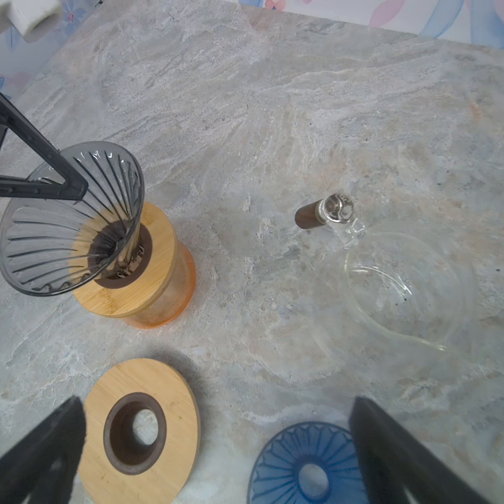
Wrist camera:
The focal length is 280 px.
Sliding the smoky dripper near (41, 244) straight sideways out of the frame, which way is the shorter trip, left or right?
Left.
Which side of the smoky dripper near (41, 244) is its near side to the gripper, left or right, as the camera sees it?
Right.
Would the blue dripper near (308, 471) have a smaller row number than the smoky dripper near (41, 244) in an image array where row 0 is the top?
No.
